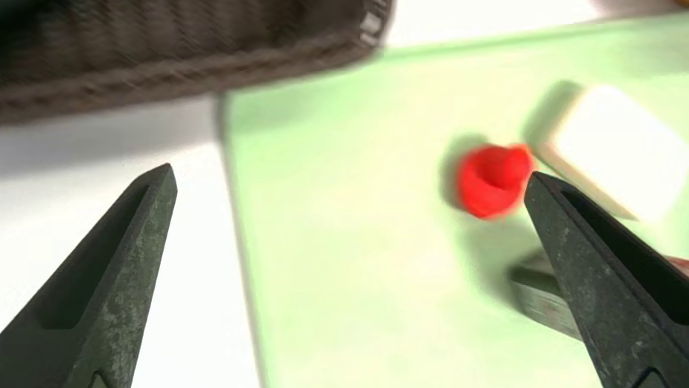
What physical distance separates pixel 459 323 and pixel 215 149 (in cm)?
20.1

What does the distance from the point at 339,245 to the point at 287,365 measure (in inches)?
3.35

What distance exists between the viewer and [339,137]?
0.320 m

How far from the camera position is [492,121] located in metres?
0.338

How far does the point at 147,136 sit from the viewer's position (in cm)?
30.0

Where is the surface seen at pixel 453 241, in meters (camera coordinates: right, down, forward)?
(0.073, 0.032, 0.331)

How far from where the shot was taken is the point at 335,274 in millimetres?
316

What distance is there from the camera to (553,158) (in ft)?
1.080

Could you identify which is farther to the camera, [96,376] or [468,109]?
[468,109]

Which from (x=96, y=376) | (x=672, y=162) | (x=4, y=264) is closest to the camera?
(x=96, y=376)

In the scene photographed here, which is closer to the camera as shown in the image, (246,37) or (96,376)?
(96,376)

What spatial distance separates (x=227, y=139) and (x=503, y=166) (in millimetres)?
174

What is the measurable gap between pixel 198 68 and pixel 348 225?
150 mm

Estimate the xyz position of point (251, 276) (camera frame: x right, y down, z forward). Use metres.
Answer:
(-0.061, 0.054, 0.308)

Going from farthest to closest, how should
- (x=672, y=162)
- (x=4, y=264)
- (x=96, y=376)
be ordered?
(x=672, y=162), (x=4, y=264), (x=96, y=376)

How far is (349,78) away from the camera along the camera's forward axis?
1.055 feet

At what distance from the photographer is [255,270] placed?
30.7cm

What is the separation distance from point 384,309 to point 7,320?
0.240 meters

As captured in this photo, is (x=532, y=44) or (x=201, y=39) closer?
(x=201, y=39)

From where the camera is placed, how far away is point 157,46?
0.293m

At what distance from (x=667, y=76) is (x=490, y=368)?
246mm

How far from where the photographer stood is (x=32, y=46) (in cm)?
27.9

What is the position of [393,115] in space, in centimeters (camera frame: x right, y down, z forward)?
(3.2, -5.3, 32.6)
